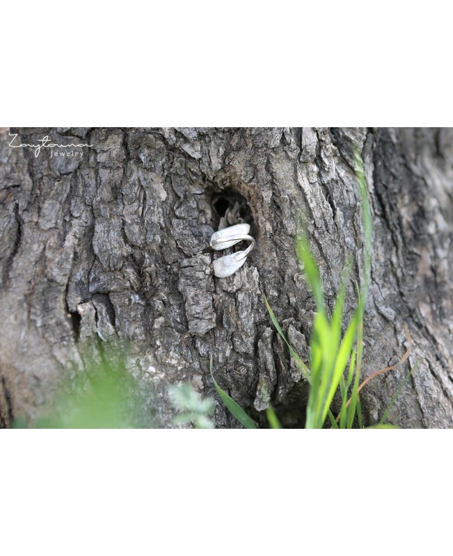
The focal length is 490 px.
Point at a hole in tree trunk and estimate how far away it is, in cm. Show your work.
Position in the image: (230, 209)
Edges: (211, 198), (253, 222)
Size in pixels = √((253 − 211)² + (222 − 198)²) = 48 px
Physical size ≈ 2.4 cm
Distance = focal length × physical size ÷ size in pixels = 490 × 2.4 ÷ 48 = 24.5 cm
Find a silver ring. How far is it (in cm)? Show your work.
Position in the image: (229, 242)
Edges: (220, 277), (239, 224)
Size in pixels = √((239 − 220)² + (277 − 224)²) = 56 px
Physical size ≈ 2.6 cm
Distance = focal length × physical size ÷ size in pixels = 490 × 2.6 ÷ 56 = 22.8 cm
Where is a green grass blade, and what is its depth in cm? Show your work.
Position in the image: (341, 362)
Edges: (323, 419), (356, 311)
Size in pixels = √((356 − 323)² + (419 − 311)²) = 113 px
Physical size ≈ 4.8 cm
Distance = focal length × physical size ÷ size in pixels = 490 × 4.8 ÷ 113 = 20.8 cm
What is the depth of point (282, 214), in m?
0.234
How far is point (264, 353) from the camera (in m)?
0.231
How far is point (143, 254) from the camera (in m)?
0.231
